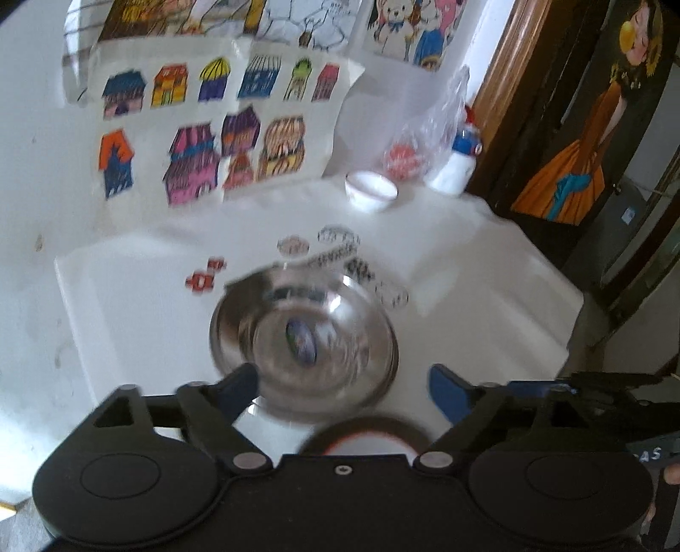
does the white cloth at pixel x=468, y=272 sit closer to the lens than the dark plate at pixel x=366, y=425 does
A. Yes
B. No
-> B. No
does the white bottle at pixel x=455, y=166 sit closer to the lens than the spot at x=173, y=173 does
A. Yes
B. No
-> B. No
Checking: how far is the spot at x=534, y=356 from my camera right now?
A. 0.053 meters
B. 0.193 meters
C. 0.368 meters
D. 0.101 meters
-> C. 0.368 meters
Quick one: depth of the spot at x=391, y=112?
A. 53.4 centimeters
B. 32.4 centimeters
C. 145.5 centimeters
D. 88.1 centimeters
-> A. 53.4 centimeters
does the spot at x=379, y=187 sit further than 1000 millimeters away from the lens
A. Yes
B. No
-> B. No
